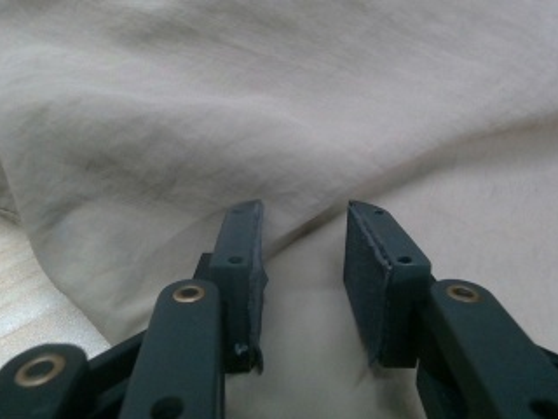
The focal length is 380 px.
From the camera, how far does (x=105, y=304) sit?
0.09 metres

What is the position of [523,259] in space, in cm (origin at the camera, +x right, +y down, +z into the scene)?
(7.4, 1.5, 11.6)

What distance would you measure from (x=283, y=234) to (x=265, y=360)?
3.1 centimetres

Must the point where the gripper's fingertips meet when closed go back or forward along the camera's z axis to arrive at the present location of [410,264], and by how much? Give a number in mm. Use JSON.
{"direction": "back", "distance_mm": 42}

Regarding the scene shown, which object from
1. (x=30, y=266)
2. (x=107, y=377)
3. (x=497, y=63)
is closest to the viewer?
(x=107, y=377)

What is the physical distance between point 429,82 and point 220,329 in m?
0.13

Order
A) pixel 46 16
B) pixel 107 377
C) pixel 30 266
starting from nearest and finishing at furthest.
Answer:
pixel 107 377 → pixel 30 266 → pixel 46 16

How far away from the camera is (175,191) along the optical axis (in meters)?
0.10

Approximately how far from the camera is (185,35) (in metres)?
0.13

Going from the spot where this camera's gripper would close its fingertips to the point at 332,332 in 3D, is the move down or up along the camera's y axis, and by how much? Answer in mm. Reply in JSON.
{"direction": "down", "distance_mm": 22}

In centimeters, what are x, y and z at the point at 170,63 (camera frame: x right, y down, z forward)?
(-3.7, -5.0, 12.9)

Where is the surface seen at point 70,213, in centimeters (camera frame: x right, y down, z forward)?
(-5.2, 0.1, 9.3)

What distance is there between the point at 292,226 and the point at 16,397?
0.222ft

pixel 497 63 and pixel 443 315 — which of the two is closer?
pixel 443 315

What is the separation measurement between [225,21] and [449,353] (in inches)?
5.04

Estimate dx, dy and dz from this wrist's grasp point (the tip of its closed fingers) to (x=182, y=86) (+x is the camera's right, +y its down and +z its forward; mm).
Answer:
(-38, -48, 9)

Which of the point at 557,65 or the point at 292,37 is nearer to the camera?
the point at 292,37

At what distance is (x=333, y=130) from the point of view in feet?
0.41

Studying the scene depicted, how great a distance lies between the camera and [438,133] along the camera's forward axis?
0.13 m

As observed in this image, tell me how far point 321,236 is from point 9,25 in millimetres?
126

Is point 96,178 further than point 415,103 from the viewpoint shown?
No

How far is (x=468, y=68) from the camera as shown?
0.16 meters

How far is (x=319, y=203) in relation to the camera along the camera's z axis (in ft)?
0.34

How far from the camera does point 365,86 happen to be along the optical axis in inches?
5.70

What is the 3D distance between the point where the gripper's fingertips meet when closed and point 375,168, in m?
0.03

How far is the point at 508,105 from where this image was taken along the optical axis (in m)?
0.15

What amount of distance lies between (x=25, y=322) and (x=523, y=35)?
22.6 centimetres
